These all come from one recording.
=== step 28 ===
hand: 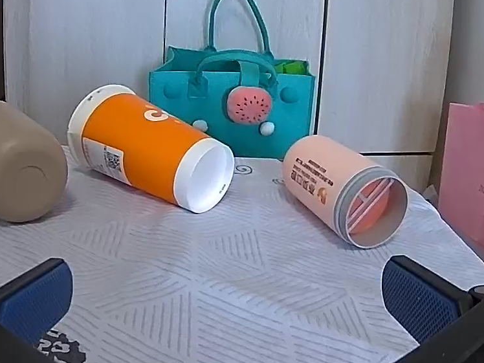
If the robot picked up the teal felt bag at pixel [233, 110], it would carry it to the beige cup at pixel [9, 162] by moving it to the left in the frame.
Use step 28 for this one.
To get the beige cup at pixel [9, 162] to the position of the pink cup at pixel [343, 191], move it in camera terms 235 millimetres to the right, 21 millimetres down and 20 millimetres forward.
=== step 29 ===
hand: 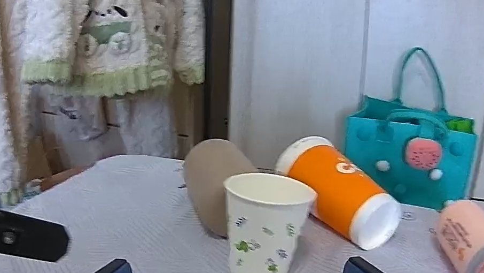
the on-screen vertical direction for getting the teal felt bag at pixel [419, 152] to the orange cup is down
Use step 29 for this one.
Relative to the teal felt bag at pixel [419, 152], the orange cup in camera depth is closer.
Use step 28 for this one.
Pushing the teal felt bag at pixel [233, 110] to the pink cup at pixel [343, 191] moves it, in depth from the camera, closer
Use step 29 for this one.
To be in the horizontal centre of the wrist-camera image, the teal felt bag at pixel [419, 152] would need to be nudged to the left.
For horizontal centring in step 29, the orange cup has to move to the left.
